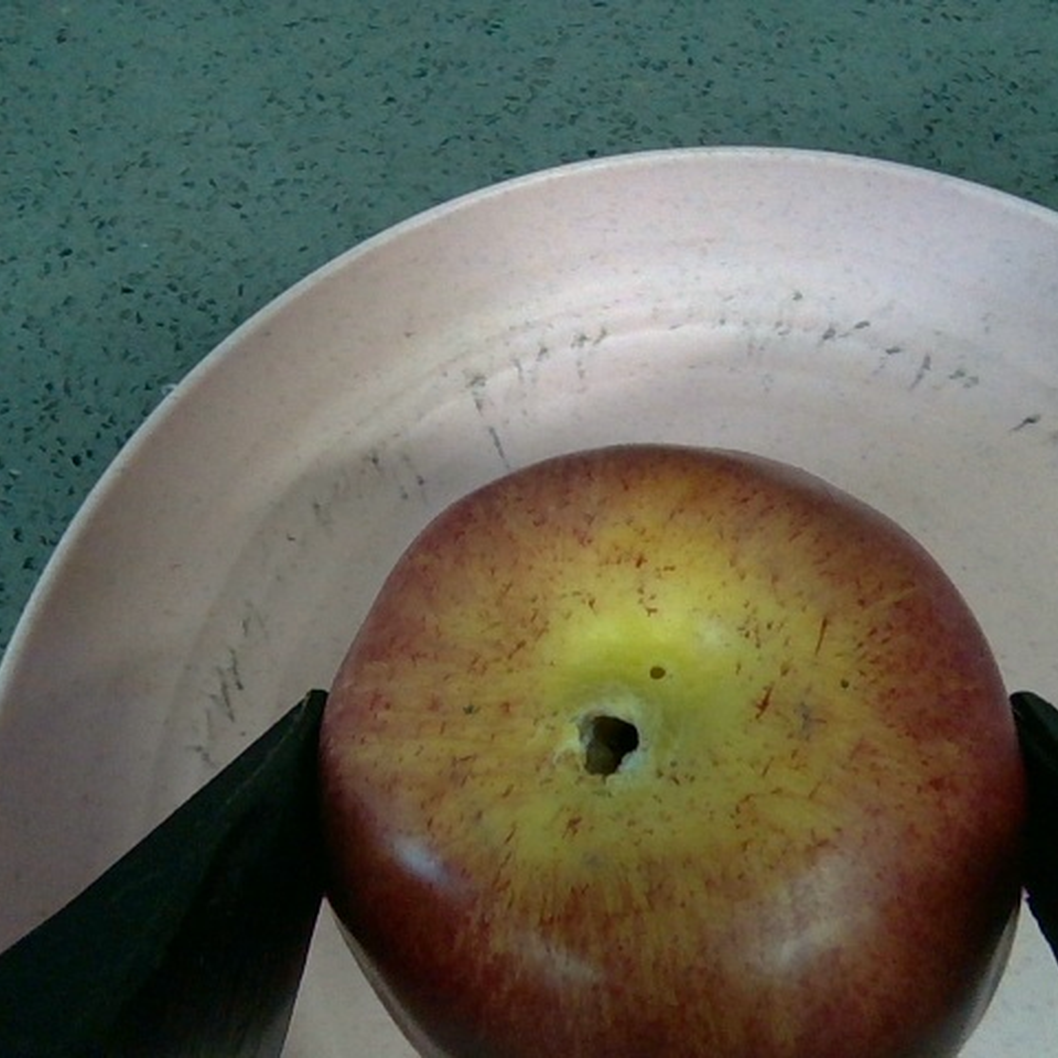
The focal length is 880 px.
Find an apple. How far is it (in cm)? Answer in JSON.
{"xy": [675, 783], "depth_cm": 7.1}
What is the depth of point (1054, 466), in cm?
15.9
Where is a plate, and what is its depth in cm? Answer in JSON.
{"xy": [1052, 406], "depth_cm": 16.1}
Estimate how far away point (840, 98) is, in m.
0.206
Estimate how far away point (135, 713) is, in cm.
13.1
